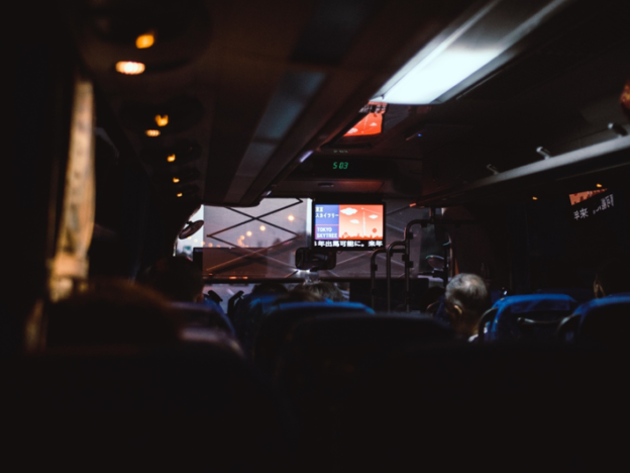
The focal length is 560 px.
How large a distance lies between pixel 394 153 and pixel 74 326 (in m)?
8.11

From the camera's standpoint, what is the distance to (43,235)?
266cm

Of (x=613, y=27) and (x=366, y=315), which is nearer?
(x=366, y=315)

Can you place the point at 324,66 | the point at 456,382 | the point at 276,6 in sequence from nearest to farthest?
the point at 456,382, the point at 276,6, the point at 324,66

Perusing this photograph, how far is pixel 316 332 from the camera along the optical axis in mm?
1825

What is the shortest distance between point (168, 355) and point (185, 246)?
671 inches

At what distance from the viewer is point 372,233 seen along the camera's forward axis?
1000 cm

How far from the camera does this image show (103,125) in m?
5.03

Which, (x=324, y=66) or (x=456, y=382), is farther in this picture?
(x=324, y=66)

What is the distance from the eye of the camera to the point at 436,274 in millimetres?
8504

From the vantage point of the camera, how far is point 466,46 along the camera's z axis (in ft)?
11.4

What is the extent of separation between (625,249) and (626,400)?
435 centimetres

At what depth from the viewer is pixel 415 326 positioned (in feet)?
6.12

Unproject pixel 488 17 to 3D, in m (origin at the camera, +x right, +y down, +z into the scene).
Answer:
(0.98, -1.24, 3.11)

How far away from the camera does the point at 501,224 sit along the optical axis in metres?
7.62

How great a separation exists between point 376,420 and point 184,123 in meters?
3.30

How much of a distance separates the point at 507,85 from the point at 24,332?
3.72m

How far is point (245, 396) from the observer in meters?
1.10

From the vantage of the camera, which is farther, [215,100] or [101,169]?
[101,169]

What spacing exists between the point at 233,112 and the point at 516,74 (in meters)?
2.11

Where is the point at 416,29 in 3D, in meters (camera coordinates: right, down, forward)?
(0.44, -0.90, 2.42)

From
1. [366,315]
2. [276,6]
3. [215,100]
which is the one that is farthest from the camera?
[215,100]

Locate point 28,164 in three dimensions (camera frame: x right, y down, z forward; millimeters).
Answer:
(-1294, -328, 2595)
